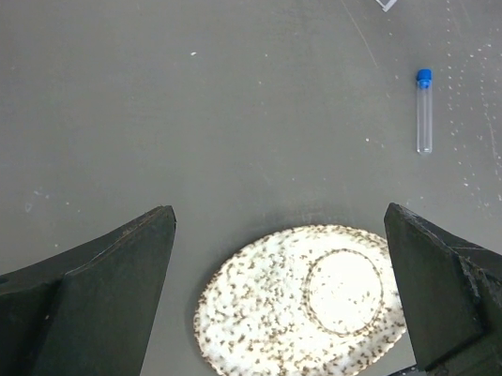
Input: Would panning the wrist camera slightly right bring the blue-capped vial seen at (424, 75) nearer the image centre?
Output: Yes.
Input: Panning which way, left or right, would bring the blue-capped vial through the centre of the view before it exits?
Output: Right.
